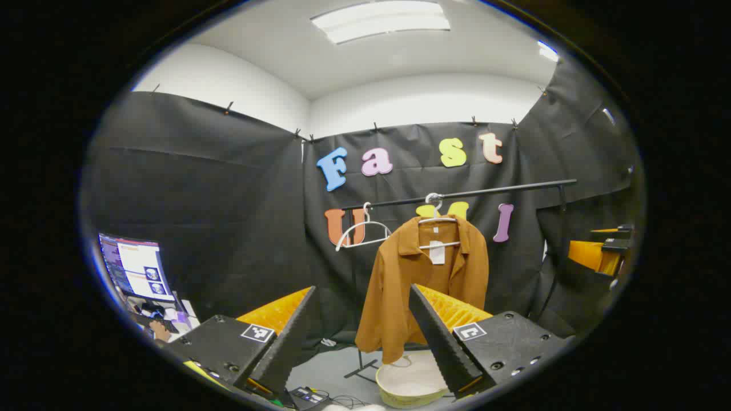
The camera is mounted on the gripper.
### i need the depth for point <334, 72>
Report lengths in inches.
54.0 inches

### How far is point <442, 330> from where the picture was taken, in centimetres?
7.4 centimetres

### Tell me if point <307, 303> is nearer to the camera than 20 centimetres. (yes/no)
Yes

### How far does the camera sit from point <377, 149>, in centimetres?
117.9 centimetres

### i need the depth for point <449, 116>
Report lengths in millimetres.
1144 millimetres

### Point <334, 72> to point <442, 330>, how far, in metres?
2.173 metres

